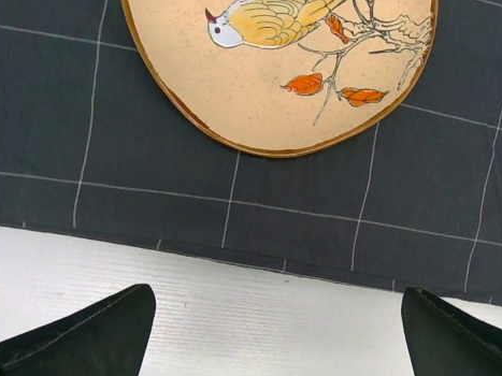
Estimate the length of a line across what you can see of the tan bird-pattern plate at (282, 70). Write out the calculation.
Actual span ~ 17.5 cm
Edge pixels: (149, 69), (421, 69)
Span in pixels = 421 - 149 = 272 px
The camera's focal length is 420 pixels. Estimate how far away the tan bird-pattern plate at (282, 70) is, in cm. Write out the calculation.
Distance from the camera = focal length * actual span / span in pixels = 420 * 17.5 / 272 = 27.0 cm
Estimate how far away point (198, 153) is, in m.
0.282
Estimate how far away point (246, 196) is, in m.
0.292
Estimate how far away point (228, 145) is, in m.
0.266
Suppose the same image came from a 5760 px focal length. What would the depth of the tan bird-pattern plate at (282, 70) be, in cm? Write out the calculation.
Distance from the camera = focal length * actual span / span in pixels = 5760 * 17.5 / 272 = 370.6 cm
